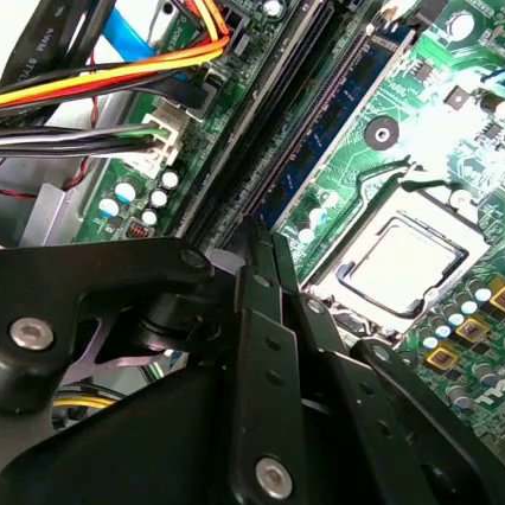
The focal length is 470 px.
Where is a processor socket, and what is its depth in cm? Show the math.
Position in the image: (409, 249)
Edge pixels: (351, 311), (447, 205)
Span in the image = √((447 - 351)² + (311 - 205)²) = 143 px
Real span ≈ 5.6 cm
Depth = focal length · real span / span in the image = 470 · 5.6 / 143 = 18.4 cm
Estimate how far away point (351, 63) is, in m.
0.152
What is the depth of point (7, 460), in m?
0.064
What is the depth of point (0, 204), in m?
0.210
